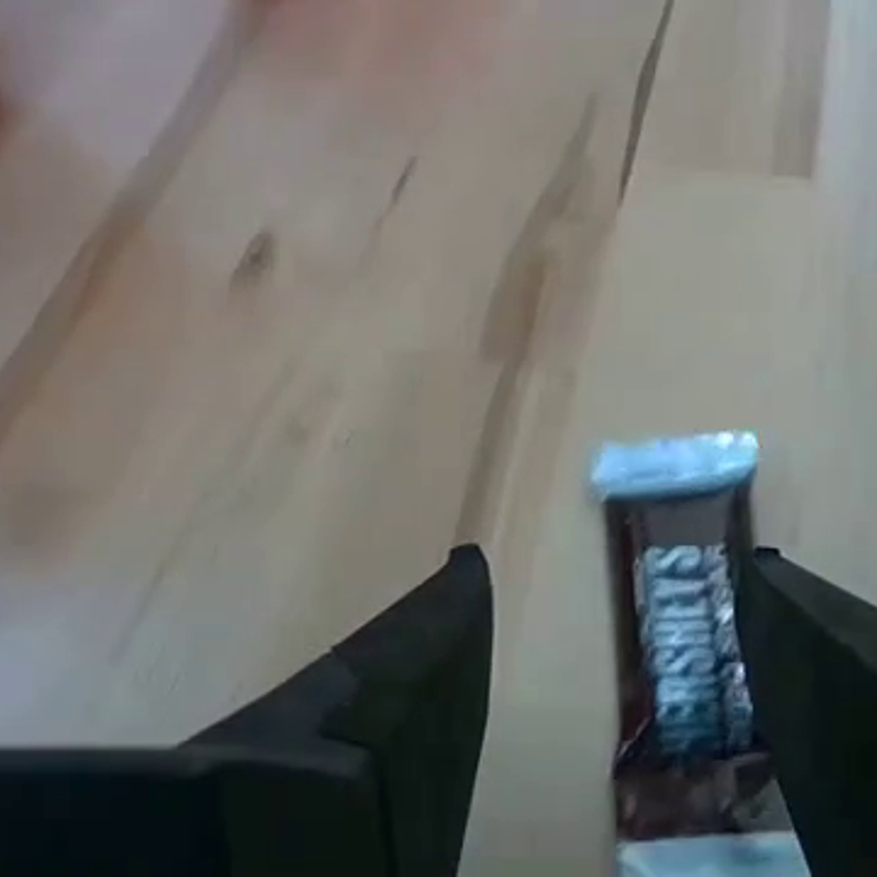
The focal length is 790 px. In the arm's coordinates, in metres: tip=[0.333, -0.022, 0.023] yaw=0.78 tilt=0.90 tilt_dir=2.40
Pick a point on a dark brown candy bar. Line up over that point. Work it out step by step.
Dark brown candy bar: at (680, 639)
Spot straight below the gripper: (615, 656)
Offset right in the image ≈ 0.011 m
Offset up in the image ≈ 0.001 m
Image right, in the arm's axes = (cos(yaw), sin(yaw)) = (cos(0.78), sin(0.78)) = (0.711, 0.703)
Image up, in the arm's axes = (-sin(yaw), cos(yaw)) = (-0.703, 0.711)
Move = offset right × image right + offset up × image up = 0.011 × (0.711, 0.703) + 0.001 × (-0.703, 0.711) = (0.007, 0.008) m
Goal = tip + move = (0.333, -0.022) + (0.007, 0.008) = (0.340, -0.014) m
Distance to move = √(0.007² + 0.008²) = 0.011 m
Lined up already (within 0.02 m)? 0.011 < 0.02, so yes
